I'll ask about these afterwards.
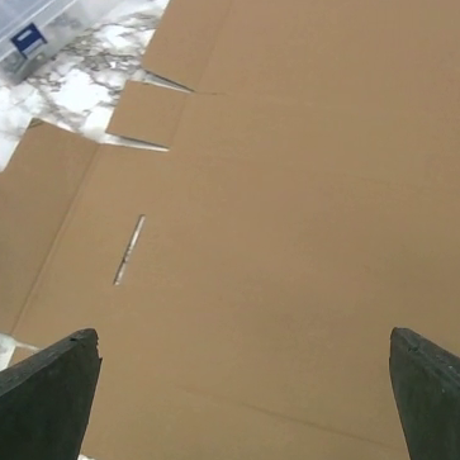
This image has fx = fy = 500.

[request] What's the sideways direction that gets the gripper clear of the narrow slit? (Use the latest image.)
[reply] right
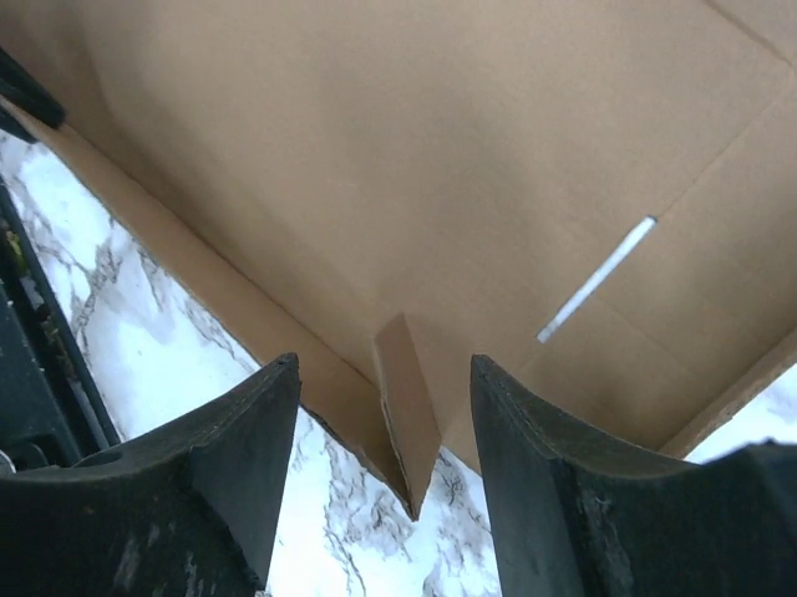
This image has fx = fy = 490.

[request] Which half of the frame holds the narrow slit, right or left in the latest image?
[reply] right
